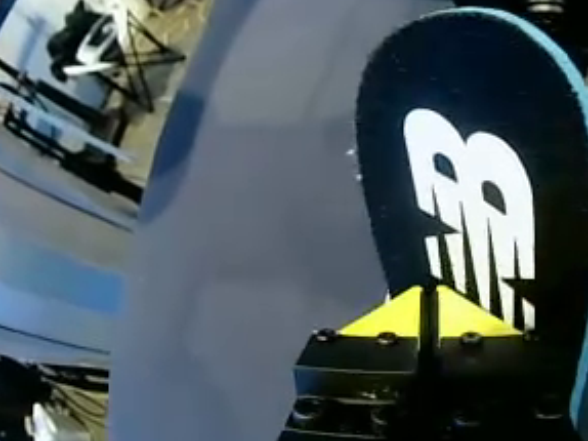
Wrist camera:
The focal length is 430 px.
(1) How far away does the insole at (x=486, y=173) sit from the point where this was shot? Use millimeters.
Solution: 77 millimetres
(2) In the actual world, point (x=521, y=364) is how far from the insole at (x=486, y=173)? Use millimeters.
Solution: 41 millimetres
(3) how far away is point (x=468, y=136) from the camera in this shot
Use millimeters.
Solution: 77 millimetres
